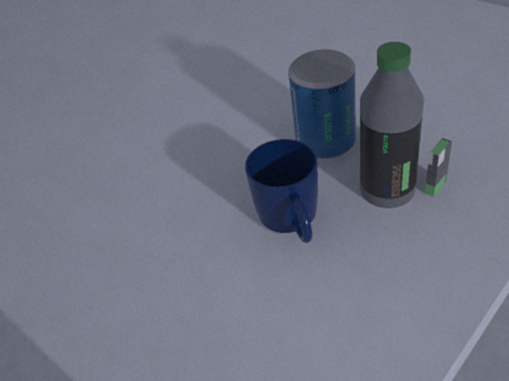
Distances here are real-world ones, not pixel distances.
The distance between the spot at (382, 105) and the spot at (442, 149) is 9.8 cm.
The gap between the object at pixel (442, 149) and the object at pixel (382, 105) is 1.0 cm.
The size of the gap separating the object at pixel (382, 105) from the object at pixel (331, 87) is 4.3 cm.
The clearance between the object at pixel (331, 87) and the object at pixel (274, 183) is 5.0 cm.
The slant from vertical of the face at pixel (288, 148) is 1 deg.
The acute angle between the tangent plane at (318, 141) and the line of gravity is 0 deg.
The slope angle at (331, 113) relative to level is 90 deg.
